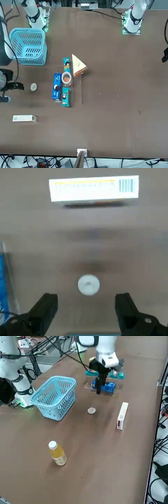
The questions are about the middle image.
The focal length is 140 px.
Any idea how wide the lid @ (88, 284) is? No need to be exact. 6 cm
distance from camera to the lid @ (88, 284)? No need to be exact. 38 cm
